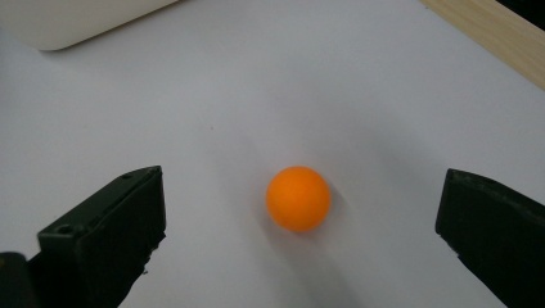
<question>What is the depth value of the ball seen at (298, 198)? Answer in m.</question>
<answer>approx. 0.157 m</answer>
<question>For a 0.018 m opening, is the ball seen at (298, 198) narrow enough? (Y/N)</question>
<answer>N</answer>
